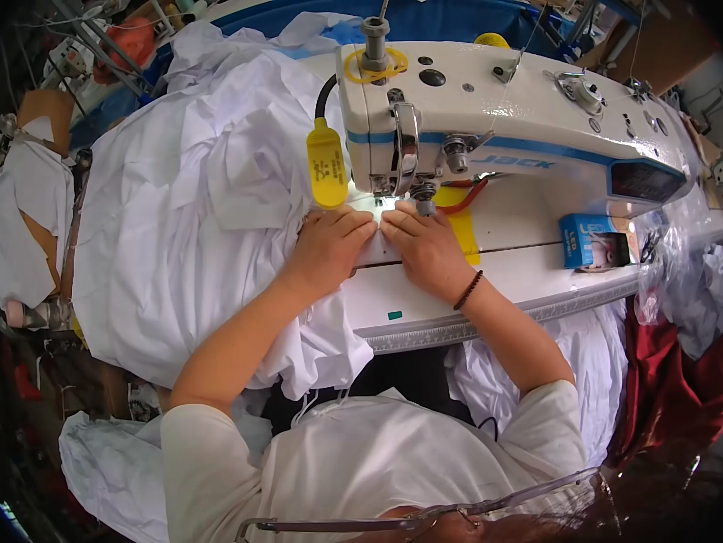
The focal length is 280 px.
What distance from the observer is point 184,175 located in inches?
12.78

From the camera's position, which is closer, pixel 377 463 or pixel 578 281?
pixel 377 463

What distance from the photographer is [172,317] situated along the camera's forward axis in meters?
0.342

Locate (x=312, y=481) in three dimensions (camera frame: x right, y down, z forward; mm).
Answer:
(-43, 189, 195)

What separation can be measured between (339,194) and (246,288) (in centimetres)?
21.7

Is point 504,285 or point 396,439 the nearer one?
point 396,439

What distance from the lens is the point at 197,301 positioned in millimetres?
341

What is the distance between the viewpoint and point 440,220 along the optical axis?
324 mm

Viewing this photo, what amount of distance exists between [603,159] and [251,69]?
49.5 cm

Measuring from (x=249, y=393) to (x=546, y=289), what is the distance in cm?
67.2

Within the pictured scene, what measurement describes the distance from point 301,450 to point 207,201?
0.344m

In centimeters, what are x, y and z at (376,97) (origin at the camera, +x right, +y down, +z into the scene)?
(1.0, -10.6, 14.5)

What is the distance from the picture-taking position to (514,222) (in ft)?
1.178

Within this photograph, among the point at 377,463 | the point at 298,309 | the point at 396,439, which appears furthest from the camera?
the point at 298,309

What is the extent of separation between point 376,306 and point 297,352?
11.5 cm

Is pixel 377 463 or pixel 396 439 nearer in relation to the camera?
pixel 377 463

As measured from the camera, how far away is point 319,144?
0.192m

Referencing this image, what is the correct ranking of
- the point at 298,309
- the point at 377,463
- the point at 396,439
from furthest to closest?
the point at 298,309 > the point at 396,439 > the point at 377,463

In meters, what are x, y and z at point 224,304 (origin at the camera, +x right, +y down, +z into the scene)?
(-0.191, 0.047, 0.355)

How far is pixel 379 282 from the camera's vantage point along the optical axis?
0.358 m

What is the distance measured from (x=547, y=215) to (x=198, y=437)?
542 mm

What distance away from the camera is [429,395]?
1.700ft

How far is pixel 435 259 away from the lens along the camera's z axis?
0.987 feet
